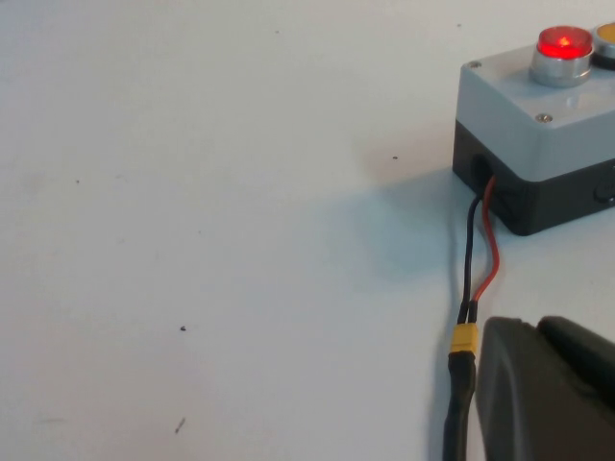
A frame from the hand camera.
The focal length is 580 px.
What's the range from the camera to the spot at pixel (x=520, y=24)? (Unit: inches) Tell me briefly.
The camera sees the spot at pixel (x=520, y=24) at a depth of 18.7 inches.
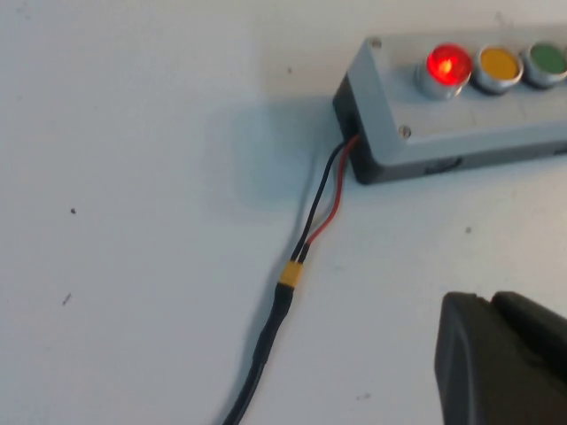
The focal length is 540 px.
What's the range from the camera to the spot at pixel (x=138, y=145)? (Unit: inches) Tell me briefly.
The camera sees the spot at pixel (x=138, y=145) at a depth of 13.9 inches.
